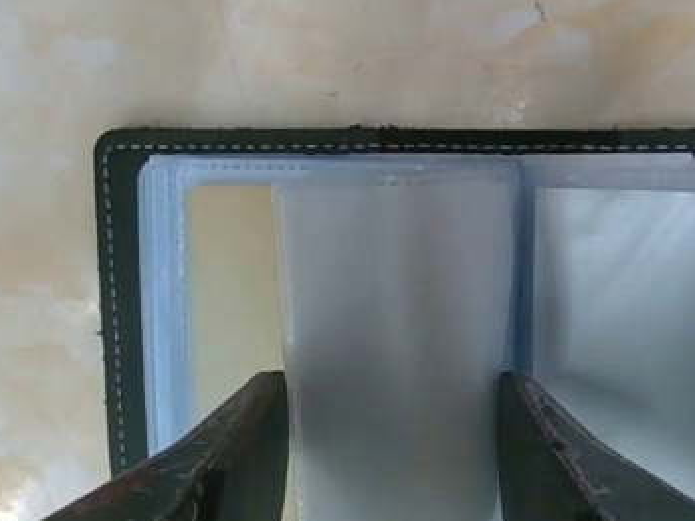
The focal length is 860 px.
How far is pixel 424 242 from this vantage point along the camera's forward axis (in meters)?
0.133

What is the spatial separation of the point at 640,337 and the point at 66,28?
125mm

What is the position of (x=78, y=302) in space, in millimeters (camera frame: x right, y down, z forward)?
(-56, 9, 184)

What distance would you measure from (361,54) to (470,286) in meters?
0.051

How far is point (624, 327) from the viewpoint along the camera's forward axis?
5.47 inches

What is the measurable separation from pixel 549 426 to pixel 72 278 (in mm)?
112

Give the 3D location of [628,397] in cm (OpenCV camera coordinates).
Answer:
(4.7, 2.3, 14.0)

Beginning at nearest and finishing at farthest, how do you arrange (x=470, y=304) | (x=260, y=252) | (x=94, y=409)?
(x=470, y=304), (x=260, y=252), (x=94, y=409)

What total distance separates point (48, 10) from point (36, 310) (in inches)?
2.42

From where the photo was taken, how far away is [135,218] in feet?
0.569

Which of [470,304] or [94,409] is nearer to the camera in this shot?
[470,304]

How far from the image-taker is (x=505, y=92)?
152mm

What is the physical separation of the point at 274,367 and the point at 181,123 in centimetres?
5.1

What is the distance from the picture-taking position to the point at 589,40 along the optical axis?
0.147 metres

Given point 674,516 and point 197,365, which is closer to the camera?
point 674,516

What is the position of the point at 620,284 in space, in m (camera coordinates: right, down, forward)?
(0.045, 0.004, 0.139)

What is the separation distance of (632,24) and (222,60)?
0.250ft

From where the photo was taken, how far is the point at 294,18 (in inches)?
6.36

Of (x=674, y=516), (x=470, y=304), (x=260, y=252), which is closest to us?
(x=674, y=516)

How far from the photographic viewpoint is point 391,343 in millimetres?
136

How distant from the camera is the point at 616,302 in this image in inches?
5.48

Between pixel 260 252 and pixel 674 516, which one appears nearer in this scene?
pixel 674 516

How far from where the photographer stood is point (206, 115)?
0.556ft
